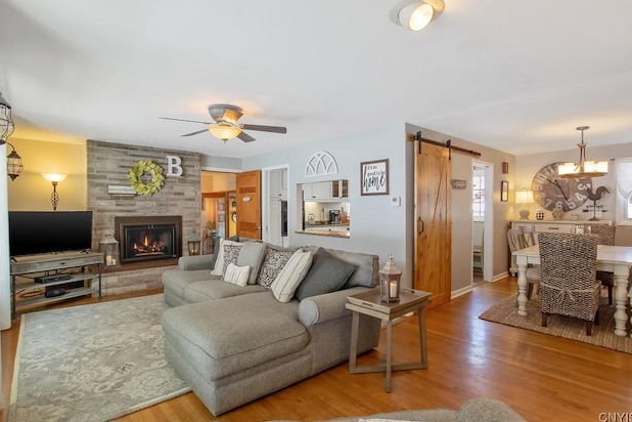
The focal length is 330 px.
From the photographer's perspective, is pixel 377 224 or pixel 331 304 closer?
pixel 331 304

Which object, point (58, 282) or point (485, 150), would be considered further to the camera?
point (485, 150)

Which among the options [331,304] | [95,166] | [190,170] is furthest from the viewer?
[190,170]

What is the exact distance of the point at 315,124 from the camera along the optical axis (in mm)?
4091

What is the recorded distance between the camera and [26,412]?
83.2 inches

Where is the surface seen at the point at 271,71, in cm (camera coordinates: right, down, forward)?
(-34, -105, 250)

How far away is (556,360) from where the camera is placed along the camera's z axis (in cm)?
287

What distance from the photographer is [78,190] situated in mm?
5284

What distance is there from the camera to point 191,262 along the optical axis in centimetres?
430

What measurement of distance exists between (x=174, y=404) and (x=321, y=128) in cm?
331

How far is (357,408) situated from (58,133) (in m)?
5.12

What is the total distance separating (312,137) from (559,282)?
3452mm

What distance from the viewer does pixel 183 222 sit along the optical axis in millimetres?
5973

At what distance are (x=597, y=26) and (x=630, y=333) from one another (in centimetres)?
312

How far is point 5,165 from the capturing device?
3548 mm

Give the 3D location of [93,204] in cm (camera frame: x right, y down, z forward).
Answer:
(-341, -10, 507)

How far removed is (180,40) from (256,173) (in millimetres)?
4273

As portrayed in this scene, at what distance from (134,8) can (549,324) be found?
4642mm

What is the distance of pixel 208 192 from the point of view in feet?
30.8

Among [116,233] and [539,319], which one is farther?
[116,233]

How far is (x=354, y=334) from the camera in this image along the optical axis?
2564mm

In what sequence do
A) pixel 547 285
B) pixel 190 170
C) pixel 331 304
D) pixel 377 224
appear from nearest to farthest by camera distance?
pixel 331 304
pixel 547 285
pixel 377 224
pixel 190 170

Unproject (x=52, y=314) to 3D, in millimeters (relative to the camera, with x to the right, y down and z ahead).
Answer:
(-3206, 1262, 4018)
